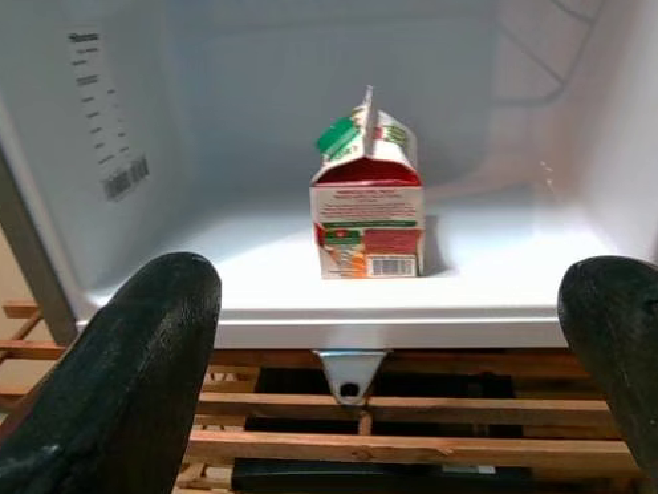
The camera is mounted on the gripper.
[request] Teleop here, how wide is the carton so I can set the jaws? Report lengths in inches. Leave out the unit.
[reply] 2.6
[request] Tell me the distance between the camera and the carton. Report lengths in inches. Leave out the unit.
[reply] 12.9
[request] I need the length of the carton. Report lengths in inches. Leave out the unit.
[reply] 4.5
